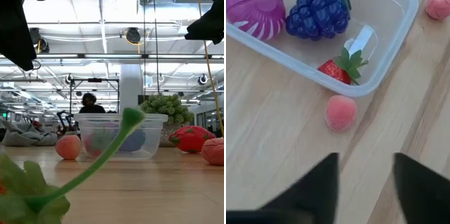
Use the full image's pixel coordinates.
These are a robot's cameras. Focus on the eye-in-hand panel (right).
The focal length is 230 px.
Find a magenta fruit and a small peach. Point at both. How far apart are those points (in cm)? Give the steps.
Magenta fruit: at (255, 15), depth ≈ 19.4 cm
Small peach: at (342, 112), depth ≈ 19.9 cm
Offset across the image ≈ 11.2 cm
Depth offset = 19.9 - 19.4 = 0.5 cm
Total distance = sqrt(offset across the image^2 + depth offset^2) = sqrt(11.2^2 + 0.5^2) = 11.2 cm
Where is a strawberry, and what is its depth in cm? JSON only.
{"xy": [340, 68], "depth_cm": 20.4}
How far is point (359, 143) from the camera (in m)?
0.222
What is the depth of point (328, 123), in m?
0.216
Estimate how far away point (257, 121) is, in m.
0.217
